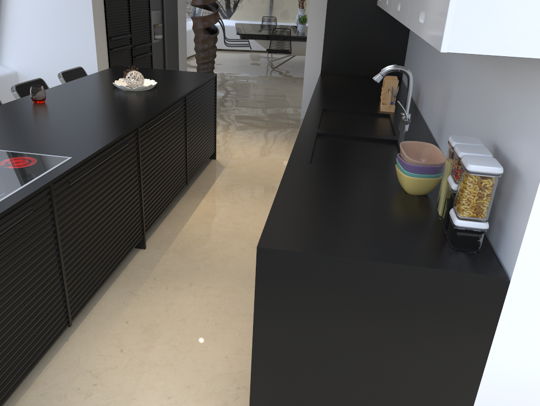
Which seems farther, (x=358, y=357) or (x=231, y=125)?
(x=231, y=125)

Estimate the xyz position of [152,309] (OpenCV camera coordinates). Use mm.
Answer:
(-645, 584, 2705)

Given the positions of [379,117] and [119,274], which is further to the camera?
[379,117]

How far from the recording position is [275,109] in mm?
7086

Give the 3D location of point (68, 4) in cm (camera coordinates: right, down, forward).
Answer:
(-209, -205, 509)

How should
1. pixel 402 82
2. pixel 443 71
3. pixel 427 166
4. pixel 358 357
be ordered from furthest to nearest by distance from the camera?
pixel 402 82, pixel 443 71, pixel 427 166, pixel 358 357

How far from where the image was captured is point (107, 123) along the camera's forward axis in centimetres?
293

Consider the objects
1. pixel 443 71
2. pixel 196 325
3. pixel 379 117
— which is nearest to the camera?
pixel 196 325

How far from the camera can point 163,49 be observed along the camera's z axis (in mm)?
6989

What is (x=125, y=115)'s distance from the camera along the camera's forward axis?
3.12m

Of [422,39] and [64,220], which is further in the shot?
[422,39]

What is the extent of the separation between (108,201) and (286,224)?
1.26m

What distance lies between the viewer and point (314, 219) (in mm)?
1880

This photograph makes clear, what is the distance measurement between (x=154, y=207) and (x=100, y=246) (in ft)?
2.64

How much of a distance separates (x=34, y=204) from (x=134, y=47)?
4593 mm

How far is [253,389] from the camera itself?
191 cm

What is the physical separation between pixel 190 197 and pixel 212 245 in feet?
2.78

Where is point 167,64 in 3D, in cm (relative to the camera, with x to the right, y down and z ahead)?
(-150, -201, 716)

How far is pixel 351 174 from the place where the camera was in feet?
7.72

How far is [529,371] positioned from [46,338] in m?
1.96

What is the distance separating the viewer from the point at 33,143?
2518 millimetres

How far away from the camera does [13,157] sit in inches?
91.0

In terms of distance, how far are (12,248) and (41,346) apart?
55cm
